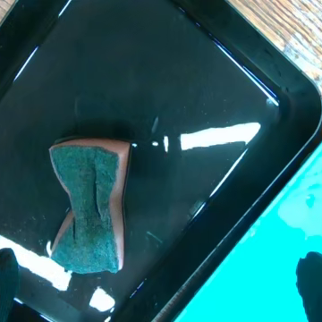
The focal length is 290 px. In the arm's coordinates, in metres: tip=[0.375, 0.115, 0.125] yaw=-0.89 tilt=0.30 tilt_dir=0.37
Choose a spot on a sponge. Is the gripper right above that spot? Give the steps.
Sponge: at (88, 205)
Where the gripper would land: (142, 177)
Offset right in the picture ≈ -0.036 m
Offset up in the picture ≈ -0.013 m
Picture right, in the arm's axes = (cos(yaw), sin(yaw)) = (cos(-0.89), sin(-0.89)) = (0.629, -0.777)
Picture up, in the arm's axes = (-sin(yaw), cos(yaw)) = (0.777, 0.629)
Move = offset right × picture right + offset up × picture up = -0.036 × (0.629, -0.777) + (-0.013) × (0.777, 0.629) = (-0.033, 0.020) m
Goal = tip + move = (0.375, 0.115) + (-0.033, 0.020) = (0.342, 0.135) m
Length of the move = √((-0.033)² + 0.020²) = 0.039 m
Lined up (within 0.02 m)? 0.039 ≥ 0.02, so no
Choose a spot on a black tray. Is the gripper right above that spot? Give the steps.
Black tray: at (247, 62)
Where the gripper would land: (142, 177)
Offset right in the picture ≈ 0.077 m
Offset up in the picture ≈ 0.086 m
Picture right, in the arm's axes = (cos(yaw), sin(yaw)) = (cos(-0.89), sin(-0.89)) = (0.629, -0.777)
Picture up, in the arm's axes = (-sin(yaw), cos(yaw)) = (0.777, 0.629)
Move = offset right × picture right + offset up × picture up = 0.077 × (0.629, -0.777) + 0.086 × (0.777, 0.629) = (0.115, -0.006) m
Goal = tip + move = (0.375, 0.115) + (0.115, -0.006) = (0.490, 0.109) m
Length of the move = √(0.115² + (-0.006)²) = 0.115 m
Lined up (within 0.02 m)? 0.115 ≥ 0.02, so no
